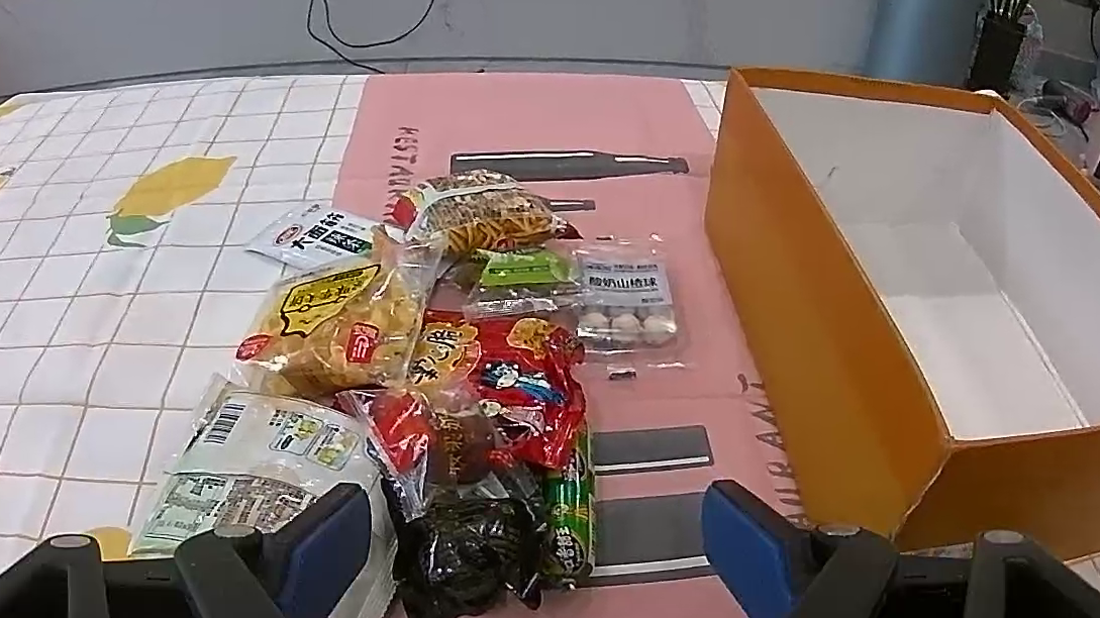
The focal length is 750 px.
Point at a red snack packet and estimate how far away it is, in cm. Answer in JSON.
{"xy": [518, 365], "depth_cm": 35.4}
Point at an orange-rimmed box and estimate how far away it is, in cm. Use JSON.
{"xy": [973, 350], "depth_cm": 40.6}
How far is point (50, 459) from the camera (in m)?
0.330
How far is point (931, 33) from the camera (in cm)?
136.1
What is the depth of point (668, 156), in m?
0.554
